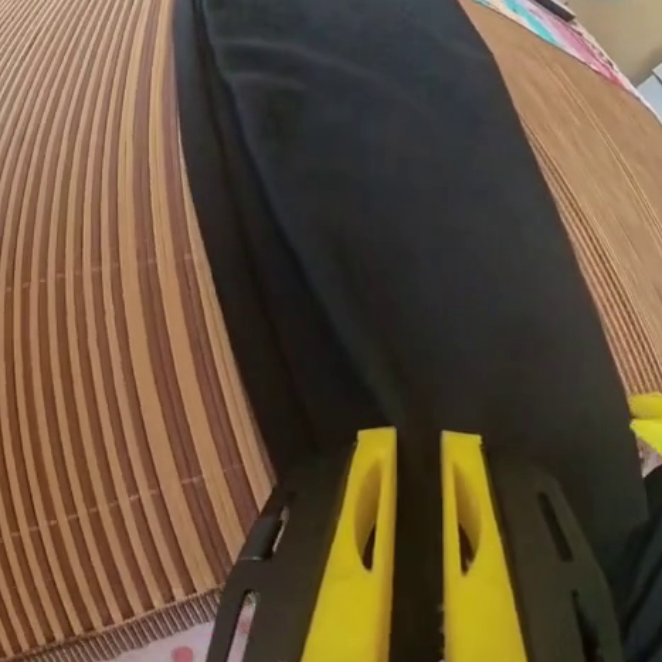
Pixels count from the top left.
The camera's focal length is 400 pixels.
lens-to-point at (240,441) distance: 16.7 centimetres
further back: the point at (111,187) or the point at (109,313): the point at (111,187)
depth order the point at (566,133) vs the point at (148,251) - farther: the point at (566,133)
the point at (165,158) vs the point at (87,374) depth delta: 6.1 centimetres
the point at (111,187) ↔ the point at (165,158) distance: 3.6 centimetres
